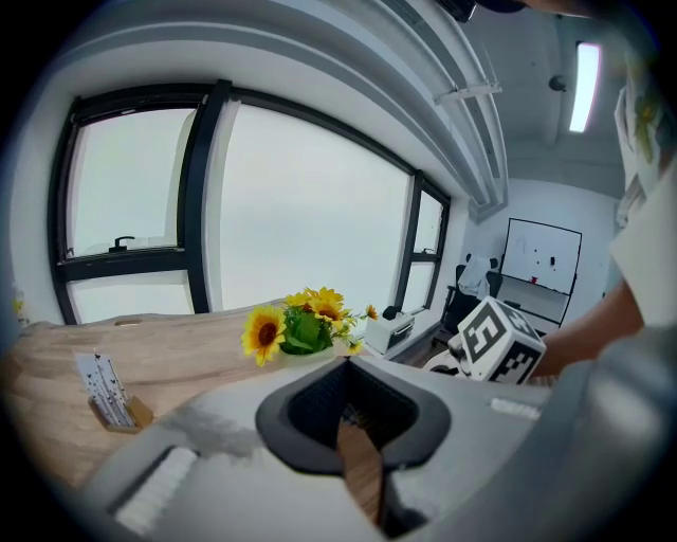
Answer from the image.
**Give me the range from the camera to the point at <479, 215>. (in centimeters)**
The depth is 204.6 cm.

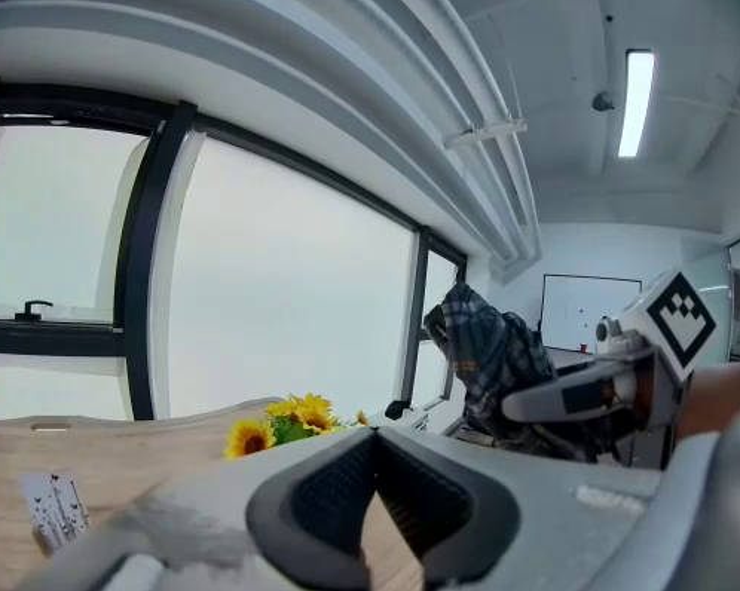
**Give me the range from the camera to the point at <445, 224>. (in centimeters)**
The depth is 160.1 cm.

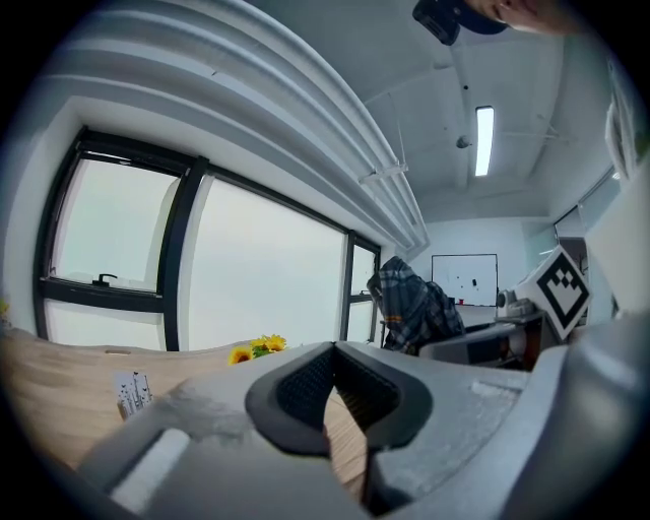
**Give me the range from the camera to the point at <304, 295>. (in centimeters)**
The depth is 138.2 cm.

